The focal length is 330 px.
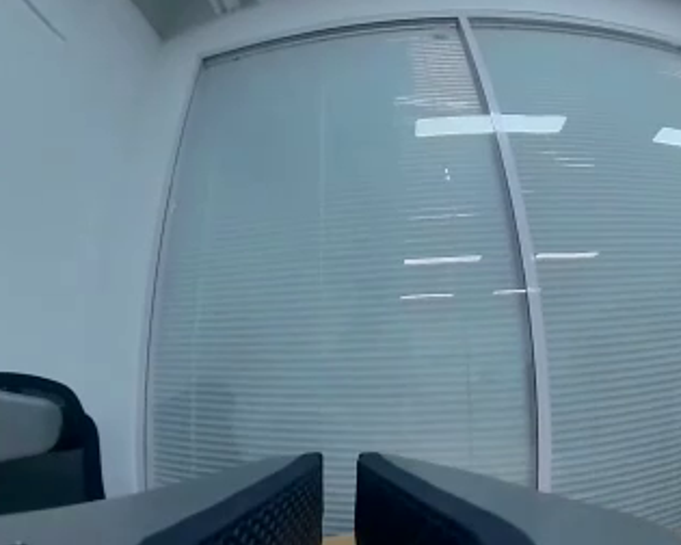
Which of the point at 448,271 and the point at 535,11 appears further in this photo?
the point at 535,11

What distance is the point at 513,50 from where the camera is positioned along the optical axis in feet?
3.151

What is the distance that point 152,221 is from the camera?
0.976 meters

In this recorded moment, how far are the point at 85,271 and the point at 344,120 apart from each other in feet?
3.066

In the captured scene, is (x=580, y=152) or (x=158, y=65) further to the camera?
(x=158, y=65)

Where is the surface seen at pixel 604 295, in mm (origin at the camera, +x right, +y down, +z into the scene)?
(671, 50, 691)

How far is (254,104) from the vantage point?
1083mm

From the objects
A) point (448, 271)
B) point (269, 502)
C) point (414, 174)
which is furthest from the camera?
point (414, 174)

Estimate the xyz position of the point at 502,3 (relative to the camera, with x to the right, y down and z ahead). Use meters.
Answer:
(0.642, -1.101, 1.034)

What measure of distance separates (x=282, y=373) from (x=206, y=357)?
22.8 cm

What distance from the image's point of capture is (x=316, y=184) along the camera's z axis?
3.089ft

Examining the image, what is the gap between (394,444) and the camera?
70.8 cm

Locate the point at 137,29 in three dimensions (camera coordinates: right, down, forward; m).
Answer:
(-0.894, -1.079, 1.131)

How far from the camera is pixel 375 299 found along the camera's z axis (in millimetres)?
818

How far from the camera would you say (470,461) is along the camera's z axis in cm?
66.4

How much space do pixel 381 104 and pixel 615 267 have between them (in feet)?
2.738

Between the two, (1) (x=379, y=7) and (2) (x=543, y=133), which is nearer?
(2) (x=543, y=133)

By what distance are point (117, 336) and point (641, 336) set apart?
4.782 feet

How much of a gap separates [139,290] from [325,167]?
0.679 metres

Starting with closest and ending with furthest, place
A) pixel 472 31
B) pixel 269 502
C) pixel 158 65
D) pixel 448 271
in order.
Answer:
pixel 269 502 → pixel 448 271 → pixel 472 31 → pixel 158 65

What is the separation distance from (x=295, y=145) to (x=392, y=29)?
63.3 centimetres

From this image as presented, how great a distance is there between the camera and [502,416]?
0.681 meters

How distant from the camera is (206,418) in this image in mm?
803
